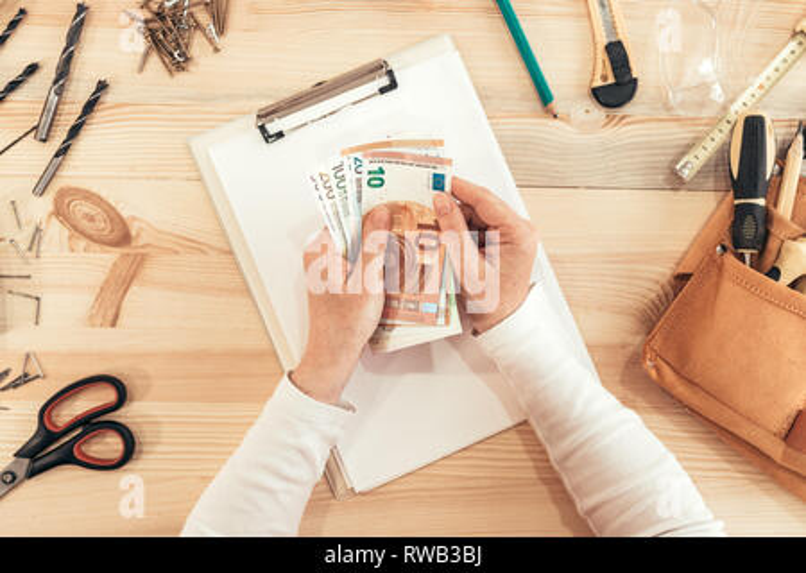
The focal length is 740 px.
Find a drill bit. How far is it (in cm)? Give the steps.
Pixel: (70, 138)
Edges: (34, 196), (104, 79)
Size in pixels = sqrt((104 - 34)^2 + (196 - 79)^2) = 136 px
Physical size: about 10.2 cm
Distance from the camera = focal length * physical size / size in pixels = 740 * 10.2 / 136 = 55.5 cm
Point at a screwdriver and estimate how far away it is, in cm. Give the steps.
Pixel: (751, 181)
Edges: (747, 265), (754, 115)
Size in pixels = sqrt((754 - 747)^2 + (265 - 115)^2) = 150 px
Physical size: about 11.2 cm
Distance from the camera = focal length * physical size / size in pixels = 740 * 11.2 / 150 = 55.3 cm
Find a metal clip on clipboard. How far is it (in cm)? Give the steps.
Pixel: (325, 94)
Edges: (258, 128), (393, 70)
Size in pixels = sqrt((393 - 258)^2 + (128 - 70)^2) = 147 px
Physical size: about 10.9 cm
Distance from the camera = focal length * physical size / size in pixels = 740 * 10.9 / 147 = 54.9 cm
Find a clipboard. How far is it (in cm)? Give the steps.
Pixel: (287, 215)
Edges: (323, 83), (427, 462)
Size in pixels = sqrt((427 - 323)^2 + (462 - 83)^2) = 393 px
Physical size: about 29.9 cm
Distance from the camera = focal length * physical size / size in pixels = 740 * 29.9 / 393 = 56.3 cm
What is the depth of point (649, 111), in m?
0.583
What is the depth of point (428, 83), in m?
0.563
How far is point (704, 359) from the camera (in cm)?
54.3
